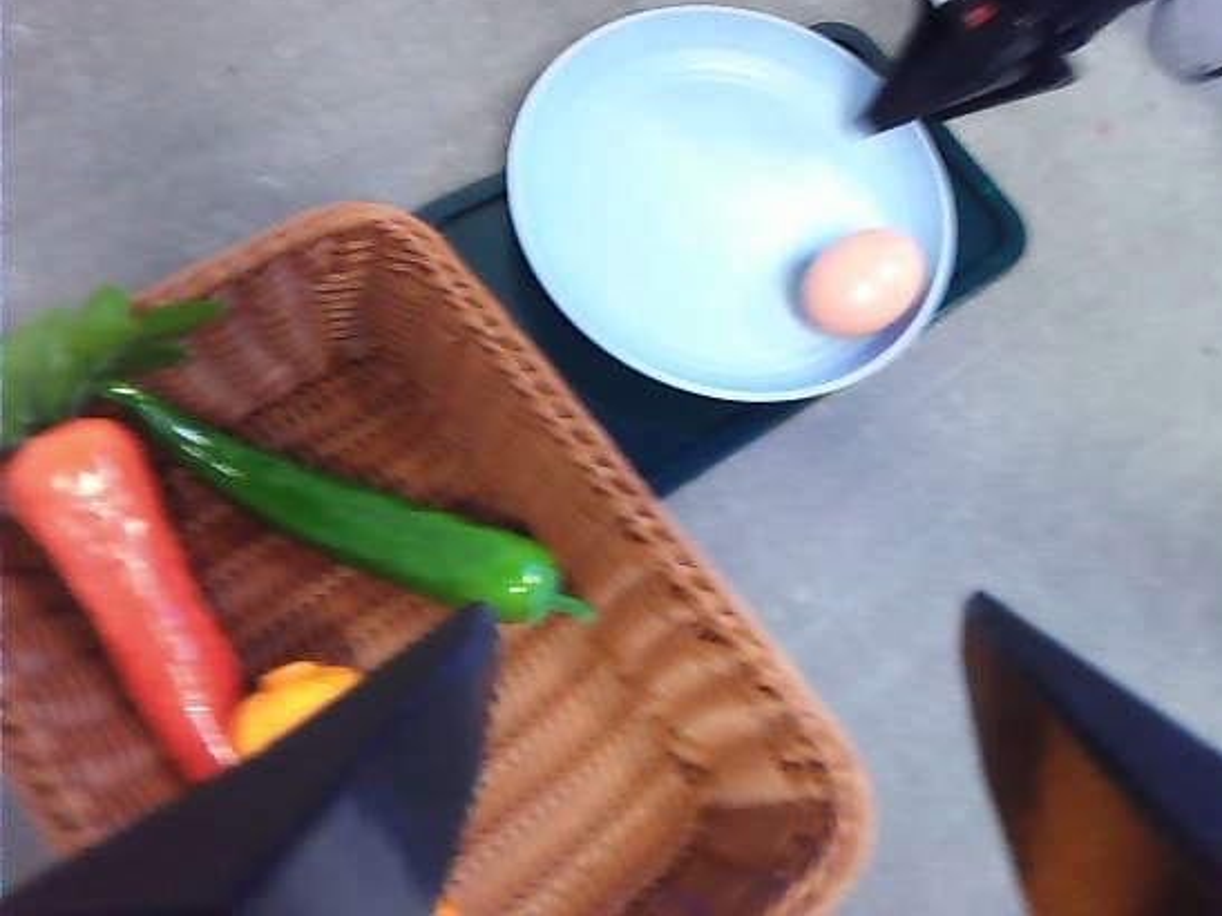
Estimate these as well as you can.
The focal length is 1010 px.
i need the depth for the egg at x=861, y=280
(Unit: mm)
Close to 445 mm.
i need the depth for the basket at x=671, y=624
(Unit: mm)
Close to 355 mm.
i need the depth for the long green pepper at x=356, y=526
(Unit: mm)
Close to 359 mm.
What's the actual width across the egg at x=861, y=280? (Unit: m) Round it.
About 0.06 m.
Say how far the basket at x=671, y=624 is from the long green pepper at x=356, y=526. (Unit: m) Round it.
~0.12 m
